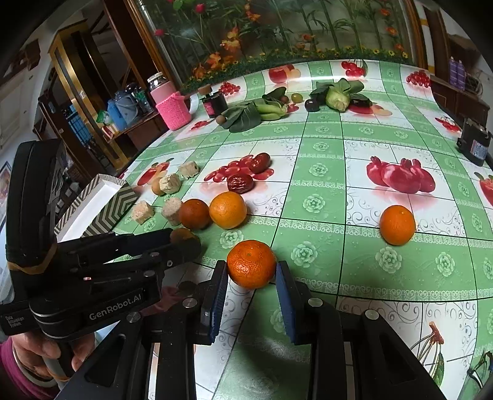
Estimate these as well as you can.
[request] A person stands opposite the camera, facing it. Is 'reach right from the mandarin seen at (250, 261)' the right advice for getting the smaller orange seen at (397, 224)?
A. no
B. yes
[reply] A. no
[request] If this picture were rotated 180 degrees, would the smaller orange seen at (397, 224) end up to the left or right of the mandarin seen at (250, 261)?
A. left
B. right
[reply] A. left
